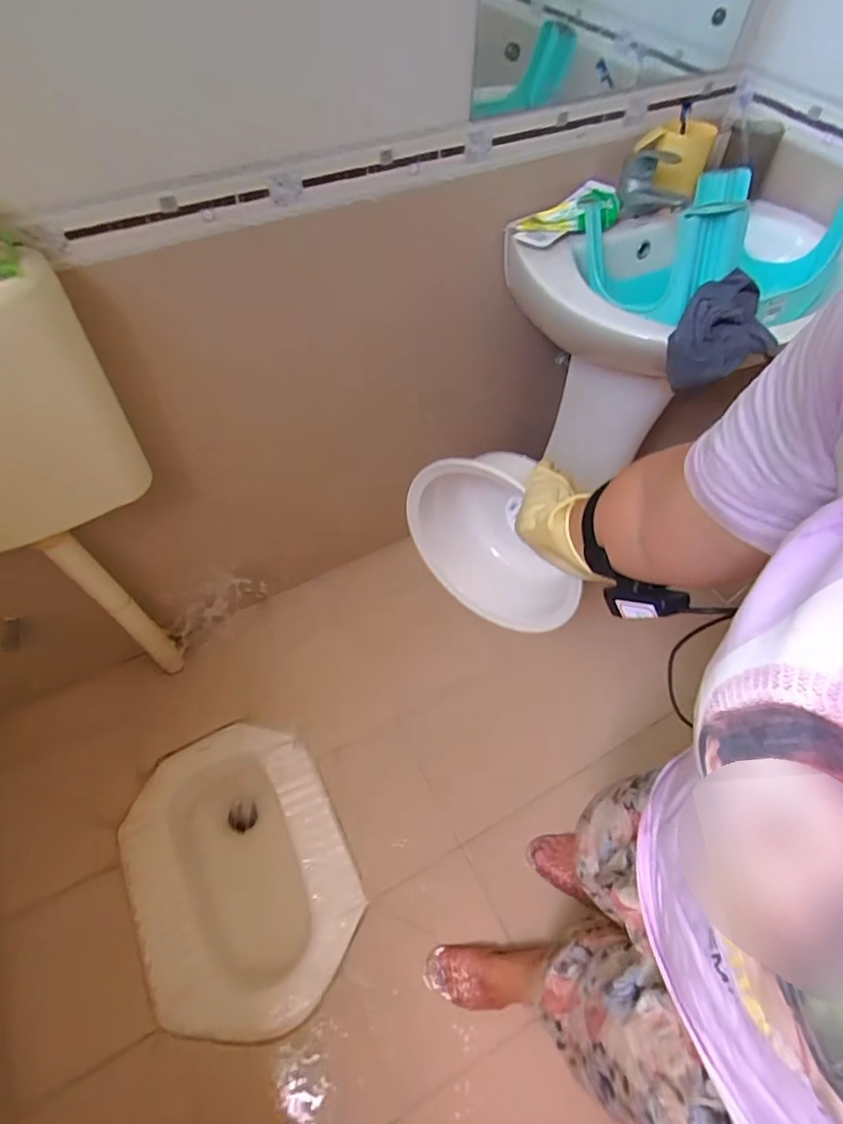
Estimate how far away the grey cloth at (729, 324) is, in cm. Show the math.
Edges: (668, 382), (775, 337)
Real span ≈ 15.0 cm
Span in the image = √((775 − 668)² + (382 − 337)²) = 116 px
Focal length ≈ 540 px
Distance = focal length × real span / span in the image = 540 × 15.0 / 116 = 69.8 cm
